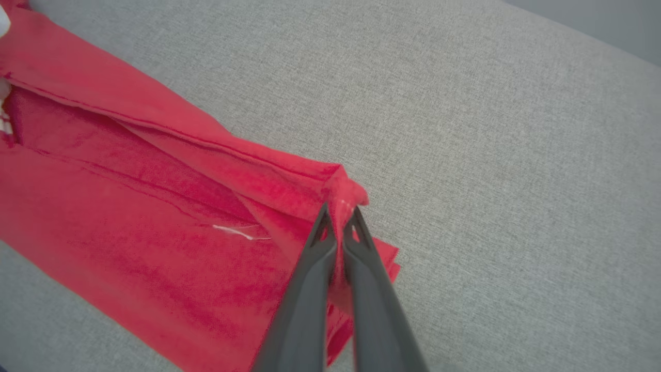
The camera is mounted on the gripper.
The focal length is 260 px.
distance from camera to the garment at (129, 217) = 172mm
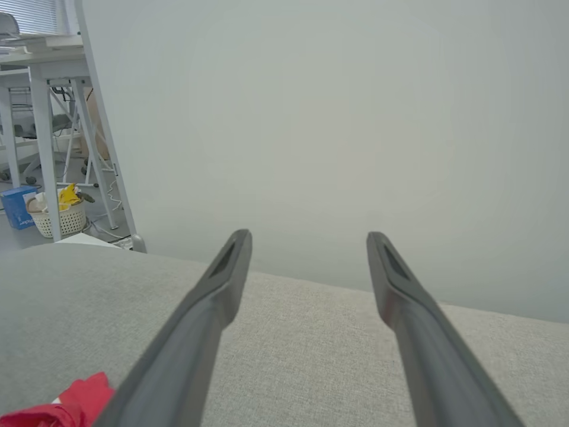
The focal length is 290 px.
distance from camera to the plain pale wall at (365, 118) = 512mm
